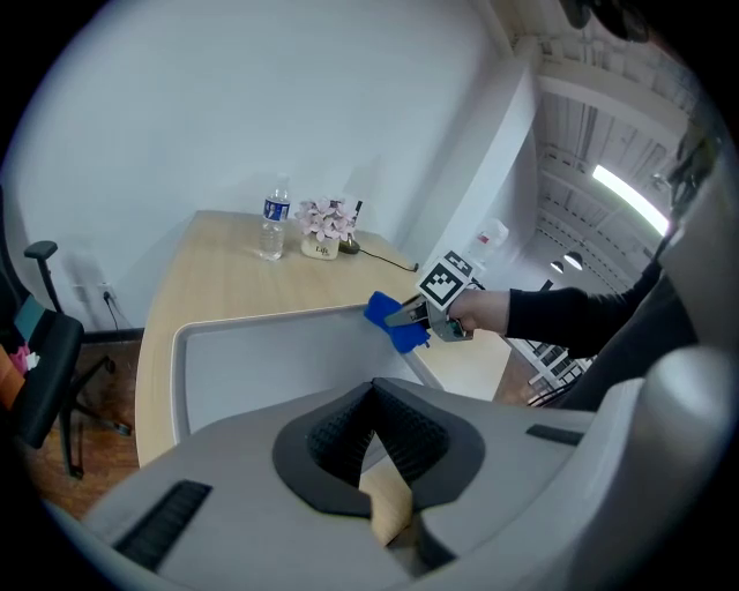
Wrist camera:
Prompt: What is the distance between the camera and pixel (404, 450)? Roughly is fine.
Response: 71mm

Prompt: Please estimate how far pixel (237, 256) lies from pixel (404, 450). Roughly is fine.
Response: 522mm

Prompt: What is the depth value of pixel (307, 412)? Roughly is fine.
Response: 66mm

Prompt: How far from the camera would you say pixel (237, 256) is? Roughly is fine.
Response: 388mm

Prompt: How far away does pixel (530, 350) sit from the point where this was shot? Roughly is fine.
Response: 2353mm

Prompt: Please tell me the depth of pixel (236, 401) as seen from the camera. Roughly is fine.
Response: 161mm

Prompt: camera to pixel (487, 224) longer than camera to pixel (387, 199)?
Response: yes

